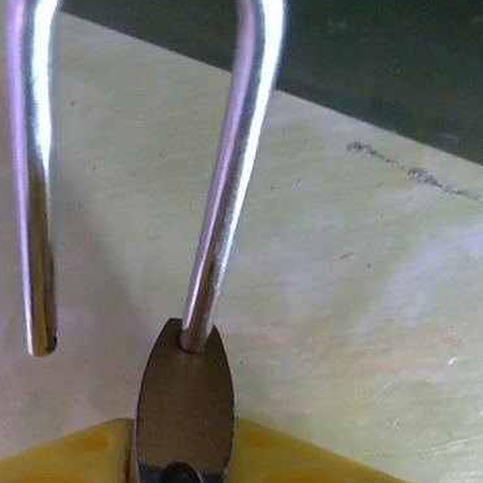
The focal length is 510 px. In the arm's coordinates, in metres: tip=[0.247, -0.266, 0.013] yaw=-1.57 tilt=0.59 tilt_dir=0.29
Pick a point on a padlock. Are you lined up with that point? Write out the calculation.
Padlock: pixel (185, 424)
Going straight down, the gripper lands at: (172, 411)
Offset right in the image ≈ 0.006 m
Offset up in the image ≈ 0.005 m, after correcting for the viewing angle (in raw pixels, the point is below the landing spot)
Image right, in the arm's axes = (cos(yaw), sin(yaw)) = (cos(-1.57), sin(-1.57)) = (0.001, -1.000)
Image up, in the arm's axes = (-sin(yaw), cos(yaw)) = (1.000, 0.001)
Move = offset right × image right + offset up × image up = 0.006 × (0.001, -1.000) + 0.005 × (1.000, 0.001) = (0.005, -0.006) m
Goal = tip + move = (0.247, -0.266) + (0.005, -0.006) = (0.252, -0.272) m
Distance to move = √(0.005² + (-0.006)²) = 0.008 m
Lined up (within 0.02 m)? 0.008 < 0.02, so yes
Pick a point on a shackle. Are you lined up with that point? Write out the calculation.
Shackle: pixel (242, 136)
Going straight down, the gripper lands at: (172, 411)
Offset right in the image ≈ 0.015 m
Offset up in the image ≈ 0.043 m
Image right, in the arm's axes = (cos(yaw), sin(yaw)) = (cos(-1.57), sin(-1.57)) = (0.001, -1.000)
Image up, in the arm's axes = (-sin(yaw), cos(yaw)) = (1.000, 0.001)
Move = offset right × image right + offset up × image up = 0.015 × (0.001, -1.000) + 0.043 × (1.000, 0.001) = (0.043, -0.015) m
Goal = tip + move = (0.247, -0.266) + (0.043, -0.015) = (0.290, -0.281) m
Distance to move = √(0.043² + (-0.015)²) = 0.046 m
Lined up (within 0.02 m)? 0.046 ≥ 0.02, so no
